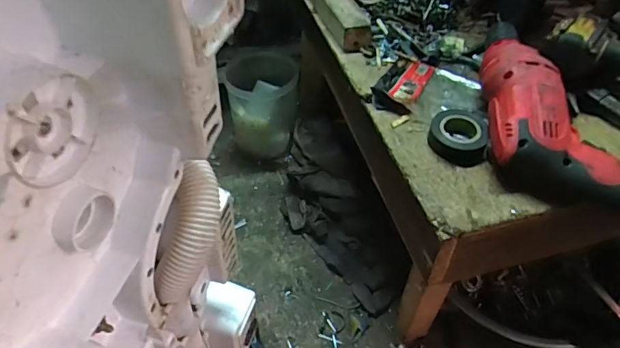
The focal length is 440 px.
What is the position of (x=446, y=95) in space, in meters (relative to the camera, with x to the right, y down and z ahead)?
(0.162, -0.093, 0.526)

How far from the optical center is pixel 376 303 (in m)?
0.69

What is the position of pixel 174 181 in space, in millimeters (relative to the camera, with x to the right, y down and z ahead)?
(-97, 6, 315)

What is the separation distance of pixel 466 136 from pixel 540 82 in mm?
87

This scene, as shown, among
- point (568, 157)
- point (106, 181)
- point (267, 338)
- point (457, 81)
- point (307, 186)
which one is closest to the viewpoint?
point (106, 181)

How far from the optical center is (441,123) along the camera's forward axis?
470 millimetres

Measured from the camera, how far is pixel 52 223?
0.809 ft

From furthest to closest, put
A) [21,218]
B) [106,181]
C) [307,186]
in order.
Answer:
[307,186] > [106,181] > [21,218]

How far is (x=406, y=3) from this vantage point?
2.021 ft

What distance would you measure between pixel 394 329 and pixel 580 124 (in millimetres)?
385

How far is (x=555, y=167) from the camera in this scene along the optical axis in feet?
1.32

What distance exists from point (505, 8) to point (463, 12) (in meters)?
0.07

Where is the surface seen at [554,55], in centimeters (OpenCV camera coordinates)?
(26.5, -12.8, 48.0)

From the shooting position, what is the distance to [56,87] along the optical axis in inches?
7.74

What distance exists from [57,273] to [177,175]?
0.319ft

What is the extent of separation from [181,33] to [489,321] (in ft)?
1.85

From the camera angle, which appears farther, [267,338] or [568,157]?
[267,338]

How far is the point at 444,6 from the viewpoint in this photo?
0.60 m

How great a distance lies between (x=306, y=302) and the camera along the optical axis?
70.6 cm

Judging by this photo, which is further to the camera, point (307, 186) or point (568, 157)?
point (307, 186)

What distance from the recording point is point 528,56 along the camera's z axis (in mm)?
471

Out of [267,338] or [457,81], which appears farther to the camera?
[267,338]

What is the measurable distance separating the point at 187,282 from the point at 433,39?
17.46 inches
